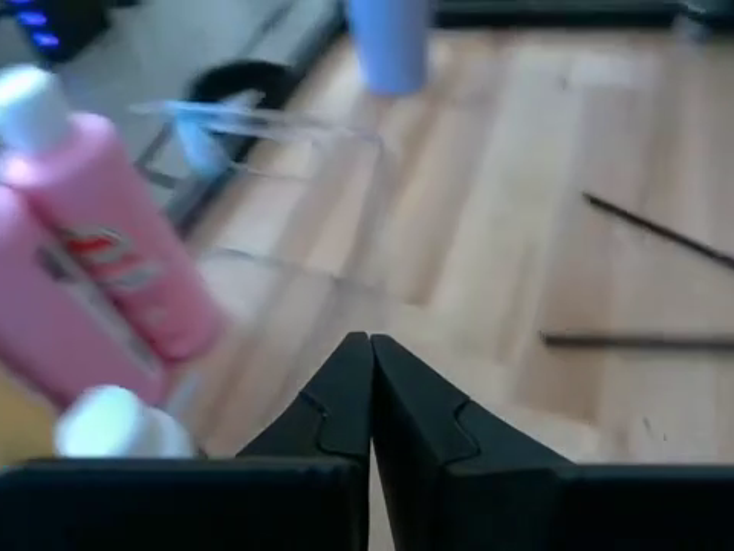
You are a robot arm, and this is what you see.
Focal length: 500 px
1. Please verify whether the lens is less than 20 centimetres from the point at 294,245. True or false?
false
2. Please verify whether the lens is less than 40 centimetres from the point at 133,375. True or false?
true
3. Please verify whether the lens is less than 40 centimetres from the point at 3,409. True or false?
true
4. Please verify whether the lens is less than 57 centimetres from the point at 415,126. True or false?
true
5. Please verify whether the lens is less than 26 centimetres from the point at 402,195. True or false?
false
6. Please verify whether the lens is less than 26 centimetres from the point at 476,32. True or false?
false
